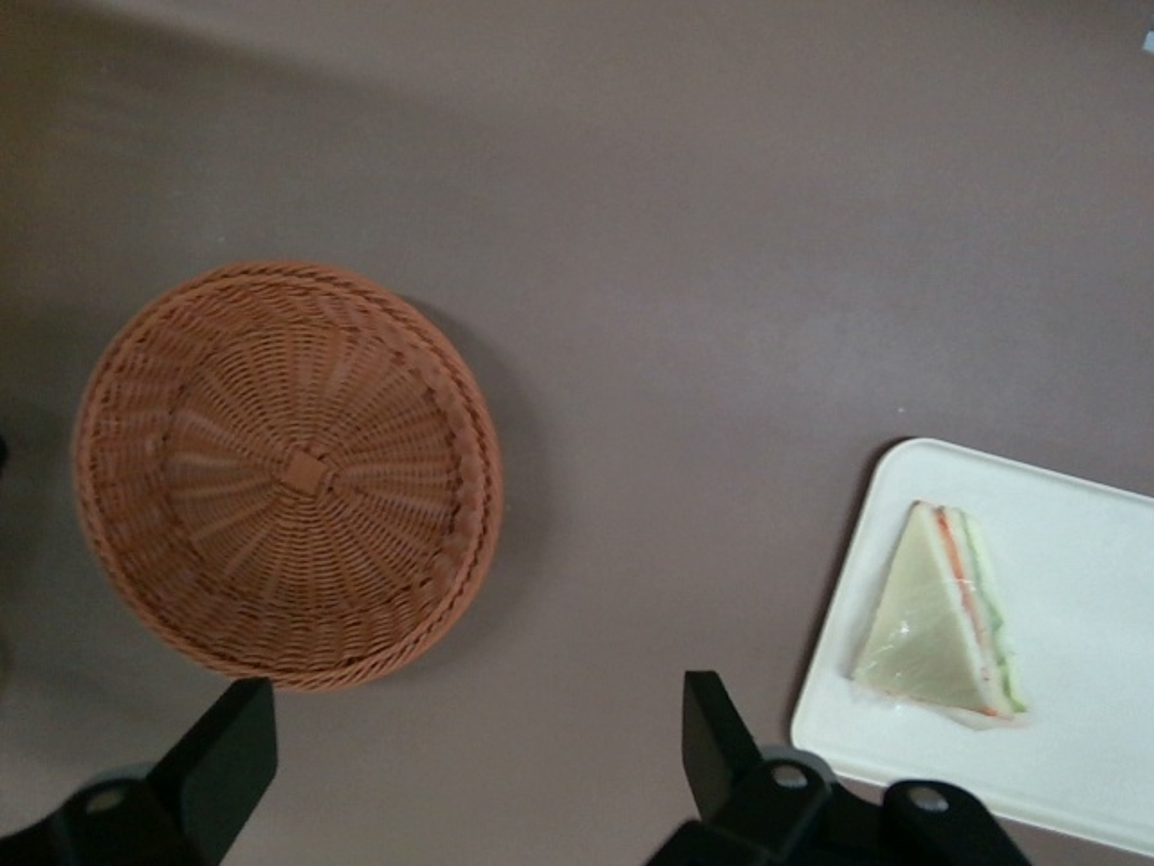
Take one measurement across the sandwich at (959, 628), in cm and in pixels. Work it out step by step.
Actual span: about 12.3 cm
Edges: (934, 704), (986, 548)
Apparent span = sqrt((986 - 934)^2 + (704 - 548)^2) = 164 px
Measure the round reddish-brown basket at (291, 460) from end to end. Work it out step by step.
Actual span: about 28.9 cm
Edges: (287, 262), (287, 686)
Apparent span = 686 - 262 = 424 px
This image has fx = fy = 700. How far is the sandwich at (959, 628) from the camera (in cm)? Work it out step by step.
Depth = focal length * actual span / apparent span = 700 * 12.3 / 164 = 52.5 cm
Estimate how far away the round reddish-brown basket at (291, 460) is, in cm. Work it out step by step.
Depth = focal length * actual span / apparent span = 700 * 28.9 / 424 = 47.7 cm
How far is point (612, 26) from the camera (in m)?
0.480
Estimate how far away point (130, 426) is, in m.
0.484
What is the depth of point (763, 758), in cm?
11.1
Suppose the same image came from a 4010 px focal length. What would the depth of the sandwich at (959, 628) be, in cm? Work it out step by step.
Depth = focal length * actual span / apparent span = 4010 * 12.3 / 164 = 300.8 cm
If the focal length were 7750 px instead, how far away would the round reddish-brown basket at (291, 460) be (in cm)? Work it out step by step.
Depth = focal length * actual span / apparent span = 7750 * 28.9 / 424 = 528.2 cm
